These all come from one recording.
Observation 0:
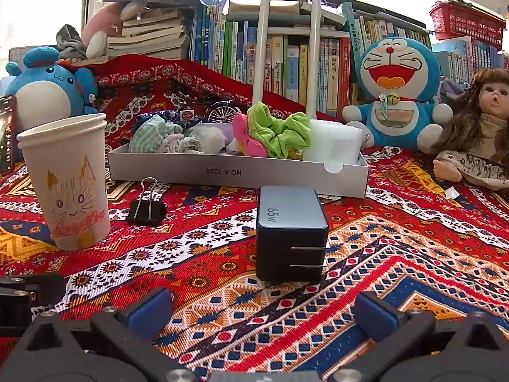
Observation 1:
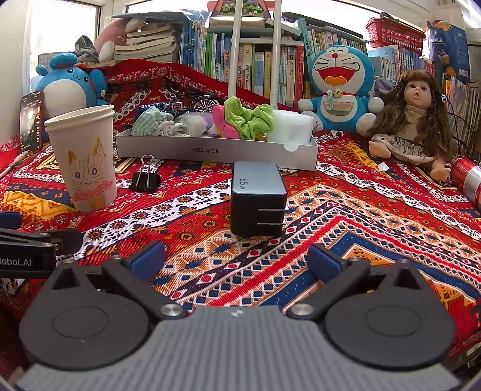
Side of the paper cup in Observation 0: left.
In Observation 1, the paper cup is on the left.
